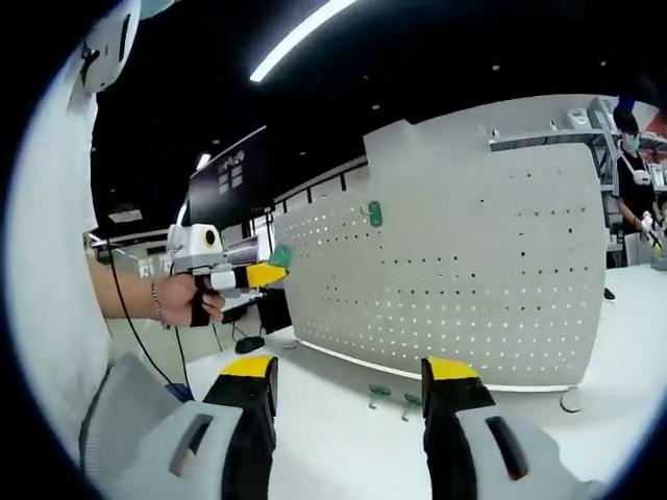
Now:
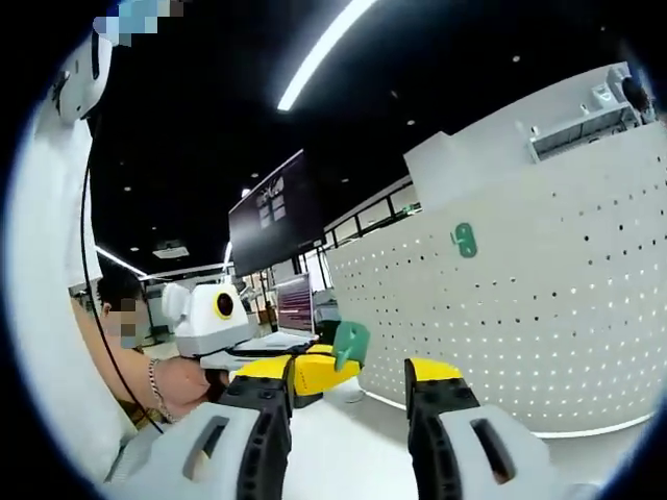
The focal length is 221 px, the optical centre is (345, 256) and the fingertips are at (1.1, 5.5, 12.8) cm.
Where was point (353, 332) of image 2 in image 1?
[283, 251]
